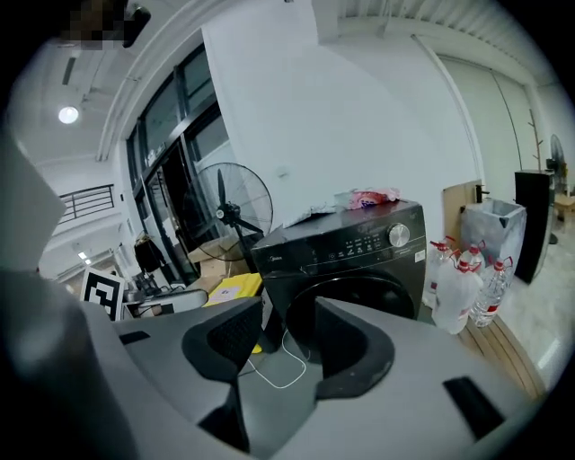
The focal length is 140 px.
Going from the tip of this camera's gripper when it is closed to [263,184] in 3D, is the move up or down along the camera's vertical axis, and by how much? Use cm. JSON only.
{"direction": "up", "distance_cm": 38.2}

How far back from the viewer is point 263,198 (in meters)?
0.951

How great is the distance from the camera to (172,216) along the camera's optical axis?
6.550ft

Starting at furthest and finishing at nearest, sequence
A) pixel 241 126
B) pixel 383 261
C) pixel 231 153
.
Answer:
1. pixel 231 153
2. pixel 241 126
3. pixel 383 261

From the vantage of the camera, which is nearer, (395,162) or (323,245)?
(323,245)

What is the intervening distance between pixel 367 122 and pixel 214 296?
166.6 centimetres

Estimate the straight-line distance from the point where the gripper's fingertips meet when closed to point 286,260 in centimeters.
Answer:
33.7

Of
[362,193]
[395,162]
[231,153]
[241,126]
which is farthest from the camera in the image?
[231,153]

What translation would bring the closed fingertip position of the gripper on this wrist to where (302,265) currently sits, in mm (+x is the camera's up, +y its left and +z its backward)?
(-56, -53, -317)

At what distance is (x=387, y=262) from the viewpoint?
340 millimetres

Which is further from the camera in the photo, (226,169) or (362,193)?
(226,169)

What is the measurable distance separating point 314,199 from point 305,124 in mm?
613

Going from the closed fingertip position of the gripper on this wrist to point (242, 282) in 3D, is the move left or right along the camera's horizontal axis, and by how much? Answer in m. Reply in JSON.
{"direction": "left", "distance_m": 0.306}

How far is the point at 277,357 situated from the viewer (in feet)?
2.495

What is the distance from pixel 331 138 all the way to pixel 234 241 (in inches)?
55.51

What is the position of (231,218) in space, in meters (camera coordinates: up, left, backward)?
(0.095, 0.430, -0.985)

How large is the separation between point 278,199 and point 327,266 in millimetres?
867

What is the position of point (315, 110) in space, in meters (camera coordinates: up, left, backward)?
(0.951, -0.219, -0.854)

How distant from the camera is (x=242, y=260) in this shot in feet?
4.932

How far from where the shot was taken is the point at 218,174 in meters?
0.894

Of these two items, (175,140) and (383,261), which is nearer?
(383,261)

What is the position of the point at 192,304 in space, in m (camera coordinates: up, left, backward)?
(-0.107, 0.139, -0.161)

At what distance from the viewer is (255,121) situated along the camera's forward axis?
985 millimetres

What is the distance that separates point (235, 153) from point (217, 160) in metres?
0.644

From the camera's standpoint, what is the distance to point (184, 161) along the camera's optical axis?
158.0 centimetres

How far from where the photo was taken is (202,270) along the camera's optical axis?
1429mm

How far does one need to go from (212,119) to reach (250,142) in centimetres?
110.1
